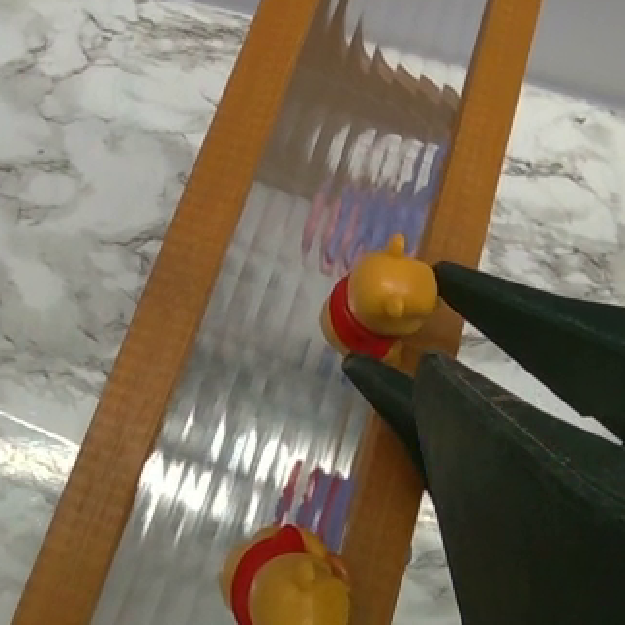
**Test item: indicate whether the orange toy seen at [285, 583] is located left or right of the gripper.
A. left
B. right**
B. right

